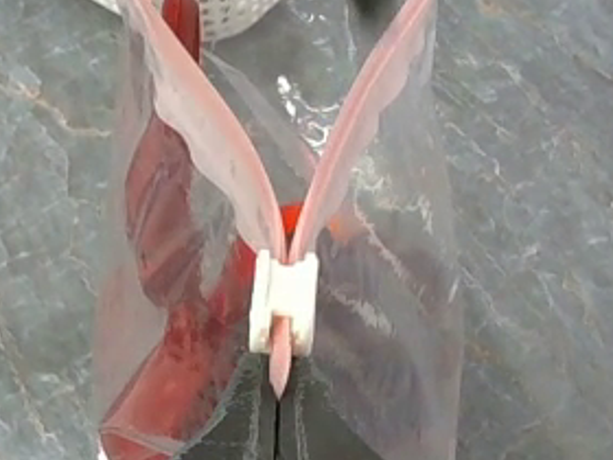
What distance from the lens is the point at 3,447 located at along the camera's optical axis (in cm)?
43.5

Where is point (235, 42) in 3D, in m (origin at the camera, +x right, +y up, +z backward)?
(-0.048, 0.125, -0.577)

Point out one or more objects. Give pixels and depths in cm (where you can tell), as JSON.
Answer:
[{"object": "white slider", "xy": [285, 299], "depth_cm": 12.8}, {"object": "pink zipper", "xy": [366, 95]}]

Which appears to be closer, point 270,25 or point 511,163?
point 511,163

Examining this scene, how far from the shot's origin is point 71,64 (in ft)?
1.84

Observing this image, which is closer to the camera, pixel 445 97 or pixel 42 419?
pixel 42 419

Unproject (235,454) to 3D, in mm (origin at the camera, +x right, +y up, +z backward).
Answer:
(-8, -26, -98)

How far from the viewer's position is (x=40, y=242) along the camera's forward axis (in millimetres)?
495

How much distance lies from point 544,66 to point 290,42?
17.1 centimetres

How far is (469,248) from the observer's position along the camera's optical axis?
1.668 feet

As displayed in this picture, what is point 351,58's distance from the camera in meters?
0.57

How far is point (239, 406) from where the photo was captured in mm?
117

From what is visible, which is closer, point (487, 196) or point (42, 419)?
point (42, 419)

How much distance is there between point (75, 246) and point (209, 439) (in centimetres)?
41.0

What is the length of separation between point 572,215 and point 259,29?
239mm

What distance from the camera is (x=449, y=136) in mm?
548

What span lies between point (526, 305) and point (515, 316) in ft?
0.03

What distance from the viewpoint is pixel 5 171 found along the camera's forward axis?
517mm
